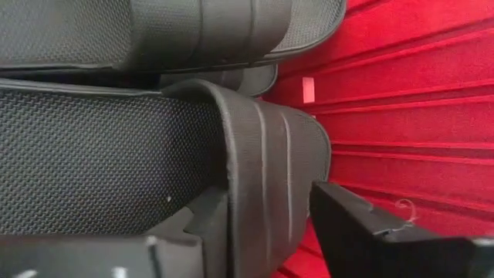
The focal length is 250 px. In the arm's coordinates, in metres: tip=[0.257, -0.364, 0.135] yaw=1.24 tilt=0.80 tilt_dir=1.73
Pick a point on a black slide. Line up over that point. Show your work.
Black slide: at (262, 177)
Spot straight below the gripper: (269, 182)
Error right in the picture ≈ -0.004 m
Error up in the picture ≈ 0.003 m
Picture right, in the arm's axes = (cos(yaw), sin(yaw)) = (cos(1.24), sin(1.24)) = (0.325, 0.946)
Picture up, in the arm's axes = (-sin(yaw), cos(yaw)) = (-0.946, 0.325)
Move = error right × picture right + error up × picture up = -0.004 × (0.325, 0.946) + 0.003 × (-0.946, 0.325) = (-0.004, -0.003) m
Target = tip + move = (0.257, -0.364) + (-0.004, -0.003) = (0.253, -0.367) m
Distance to move = √((-0.004)² + (-0.003)²) = 0.005 m
Lined up to begin with (within 0.02 m)? 0.005 < 0.02, so yes
